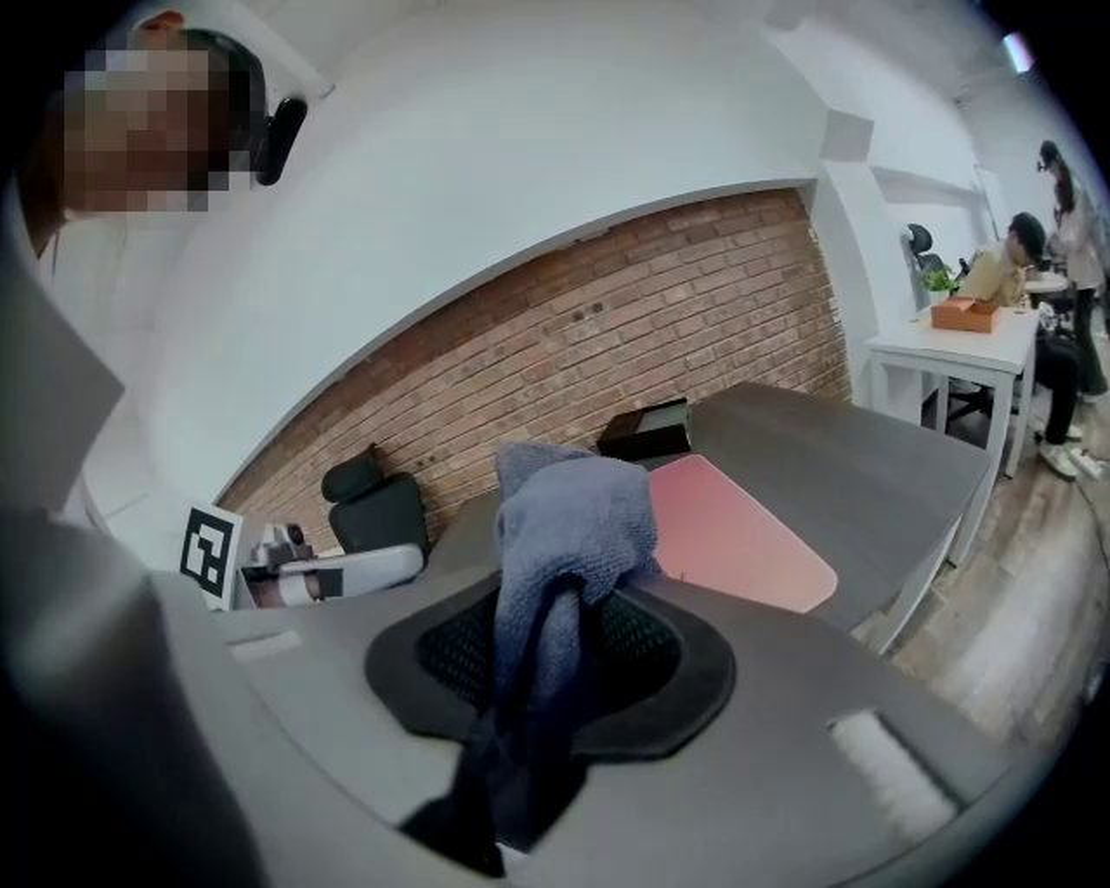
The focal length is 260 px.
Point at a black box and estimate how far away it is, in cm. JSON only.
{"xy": [656, 430], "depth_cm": 65.1}
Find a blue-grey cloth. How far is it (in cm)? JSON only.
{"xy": [576, 519], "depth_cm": 8.5}
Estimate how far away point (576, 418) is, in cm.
92.4
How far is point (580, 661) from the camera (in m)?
0.076
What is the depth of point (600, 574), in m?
0.076
